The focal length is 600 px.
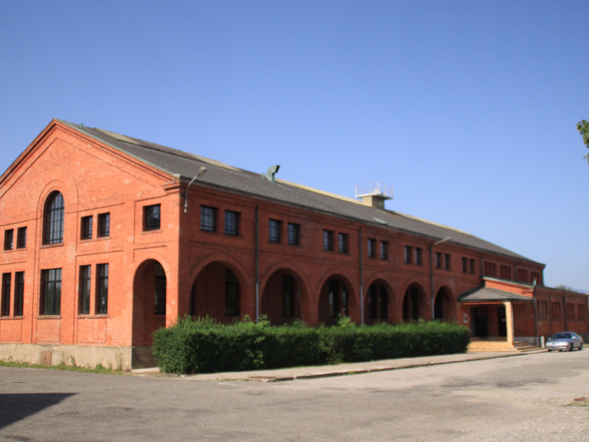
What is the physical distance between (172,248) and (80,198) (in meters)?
6.72

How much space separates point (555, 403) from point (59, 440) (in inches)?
398

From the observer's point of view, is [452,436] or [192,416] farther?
[192,416]

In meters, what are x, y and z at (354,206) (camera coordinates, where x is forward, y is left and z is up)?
(42.60, -4.26, 1.01)

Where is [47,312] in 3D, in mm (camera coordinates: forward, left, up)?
(27294, 11524, -4242)

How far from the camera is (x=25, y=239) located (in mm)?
29387

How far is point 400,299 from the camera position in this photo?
122ft

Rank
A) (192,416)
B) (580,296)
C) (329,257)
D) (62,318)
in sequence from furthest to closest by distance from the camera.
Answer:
(580,296) → (329,257) → (62,318) → (192,416)

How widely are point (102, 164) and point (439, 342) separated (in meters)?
20.9

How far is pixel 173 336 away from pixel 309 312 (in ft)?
32.4

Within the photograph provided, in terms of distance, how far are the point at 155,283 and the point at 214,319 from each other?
10.6 ft

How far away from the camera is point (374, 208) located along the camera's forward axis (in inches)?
1932

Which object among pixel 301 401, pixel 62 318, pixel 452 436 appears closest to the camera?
pixel 452 436

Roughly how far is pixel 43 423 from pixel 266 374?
10996 millimetres

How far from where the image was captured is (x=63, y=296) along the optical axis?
26391 mm

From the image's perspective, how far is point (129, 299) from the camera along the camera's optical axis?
23728 mm

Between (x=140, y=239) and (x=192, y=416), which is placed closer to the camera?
(x=192, y=416)

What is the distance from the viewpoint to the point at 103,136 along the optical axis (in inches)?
1085

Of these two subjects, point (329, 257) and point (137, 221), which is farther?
point (329, 257)

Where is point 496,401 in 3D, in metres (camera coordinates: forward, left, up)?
(13.49, -4.53, -4.05)

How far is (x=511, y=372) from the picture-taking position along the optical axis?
73.4 feet

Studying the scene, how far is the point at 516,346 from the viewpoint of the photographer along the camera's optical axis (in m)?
42.2

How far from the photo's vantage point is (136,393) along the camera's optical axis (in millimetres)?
14195
